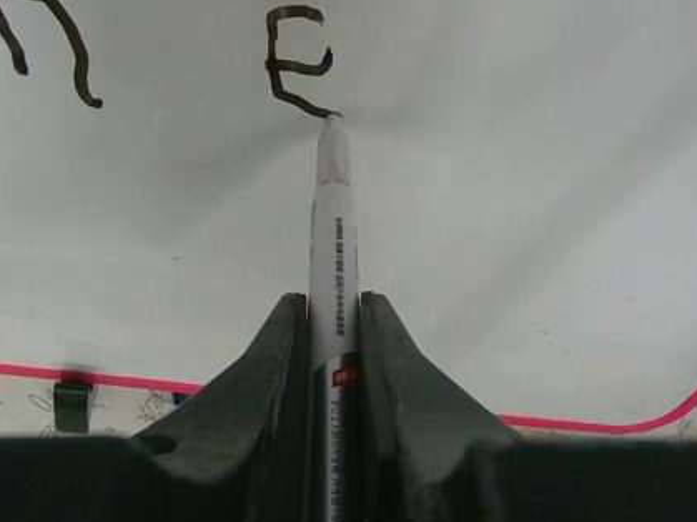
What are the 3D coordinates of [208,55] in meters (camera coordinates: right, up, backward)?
(-0.033, 0.049, -0.168)

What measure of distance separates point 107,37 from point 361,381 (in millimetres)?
107

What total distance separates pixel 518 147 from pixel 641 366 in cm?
13.5

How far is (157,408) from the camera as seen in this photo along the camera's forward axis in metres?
0.306

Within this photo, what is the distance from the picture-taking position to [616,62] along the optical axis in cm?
17.1

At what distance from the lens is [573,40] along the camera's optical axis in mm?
167

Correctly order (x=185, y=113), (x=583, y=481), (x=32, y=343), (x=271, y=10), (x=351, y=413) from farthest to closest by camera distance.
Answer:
(x=32, y=343)
(x=185, y=113)
(x=271, y=10)
(x=351, y=413)
(x=583, y=481)

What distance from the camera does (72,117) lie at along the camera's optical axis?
18.3 cm

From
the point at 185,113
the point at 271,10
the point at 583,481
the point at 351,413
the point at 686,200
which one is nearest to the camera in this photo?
the point at 583,481

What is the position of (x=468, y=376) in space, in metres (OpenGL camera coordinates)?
(0.047, -0.045, -0.289)

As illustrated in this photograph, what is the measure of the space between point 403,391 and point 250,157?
0.381 ft

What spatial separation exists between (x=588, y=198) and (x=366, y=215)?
6.5cm

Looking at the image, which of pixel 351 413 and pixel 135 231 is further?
pixel 135 231

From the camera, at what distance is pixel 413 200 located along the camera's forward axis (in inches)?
8.22

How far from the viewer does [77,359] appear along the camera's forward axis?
0.908ft

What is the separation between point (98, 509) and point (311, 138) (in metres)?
0.162

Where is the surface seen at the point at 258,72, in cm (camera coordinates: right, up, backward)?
(-2.2, 4.6, -17.2)

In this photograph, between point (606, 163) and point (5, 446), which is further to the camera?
point (606, 163)

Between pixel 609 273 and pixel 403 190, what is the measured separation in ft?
0.267

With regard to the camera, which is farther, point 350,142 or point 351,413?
point 350,142

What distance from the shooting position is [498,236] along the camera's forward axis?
223 millimetres

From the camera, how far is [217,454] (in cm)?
7.1

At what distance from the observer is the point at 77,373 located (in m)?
0.284
